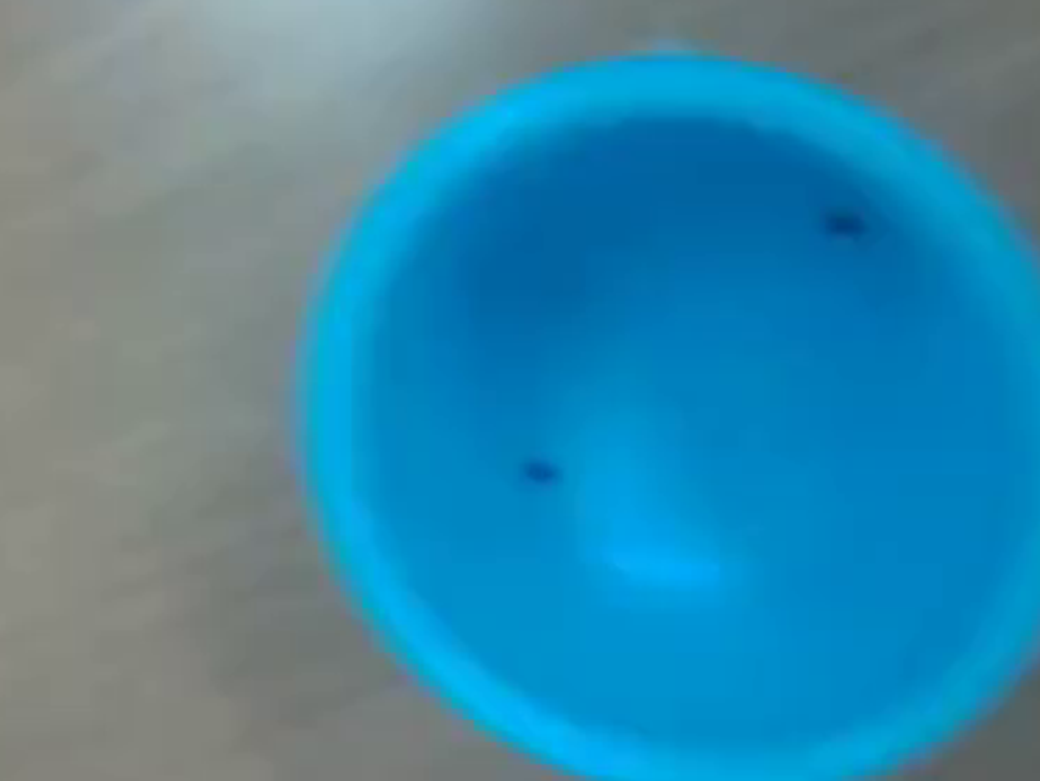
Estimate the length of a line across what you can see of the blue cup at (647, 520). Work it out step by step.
Actual size ~ 9.7 cm
Endpoints: (514, 743), (888, 119)
Size in the image = sqrt((888 - 514)**2 + (743 - 119)**2) = 727 px
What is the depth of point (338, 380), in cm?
24.0
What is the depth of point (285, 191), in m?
0.303
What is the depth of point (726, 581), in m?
0.288
